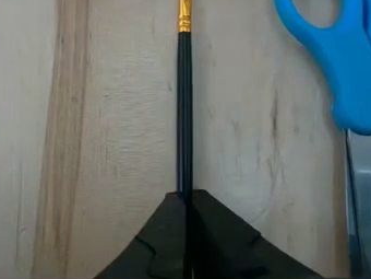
**If you stretched a string from the point at (x=336, y=108) straight to the point at (x=116, y=62), how long would it be? Tell me briefly.**
The distance is about 6.9 centimeters.

**What is the true 3D distance from the black brush at (x=184, y=86) to the point at (x=146, y=46)? Tell me briefly.**
Roughly 1.8 centimeters.

**Checking: how far is the black brush at (x=184, y=86) from my camera right now? Tell me briefly.**
11.1 centimeters or so.

**How much distance separates the camera from the point at (x=146, y=46)? Tell me briefly.**
About 11.4 centimeters.

**Is the point at (x=292, y=227) less than 5 centimeters away from where the picture was taken? (Y/N)**
N

**For this image, determine the depth of the point at (x=24, y=111). Tell me briefly.**
That's 10.8 centimeters.

